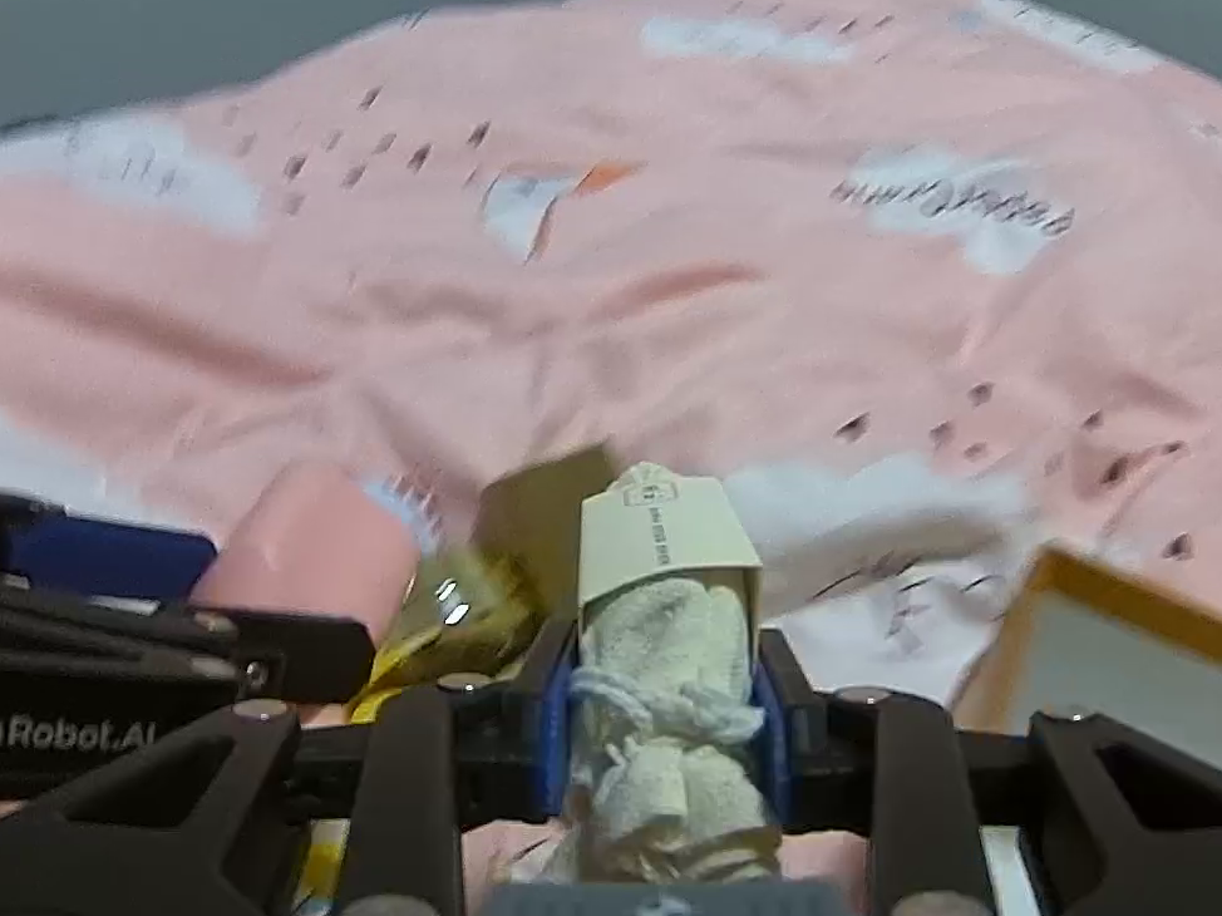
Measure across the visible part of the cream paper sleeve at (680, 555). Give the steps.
Actual span ~ 2.8 cm
Edges: (581, 544), (759, 564)
Apparent span = sqrt((759 - 581)**2 + (564 - 544)**2) = 179 px
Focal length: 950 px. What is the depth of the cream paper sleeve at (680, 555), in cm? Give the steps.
Distance = focal length * actual span / apparent span = 950 * 2.8 / 179 = 14.9 cm
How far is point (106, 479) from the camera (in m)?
0.333
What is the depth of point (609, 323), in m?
0.457
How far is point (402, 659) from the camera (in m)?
0.306
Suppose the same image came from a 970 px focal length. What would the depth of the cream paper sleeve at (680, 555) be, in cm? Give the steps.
Distance = focal length * actual span / apparent span = 970 * 2.8 / 179 = 15.2 cm
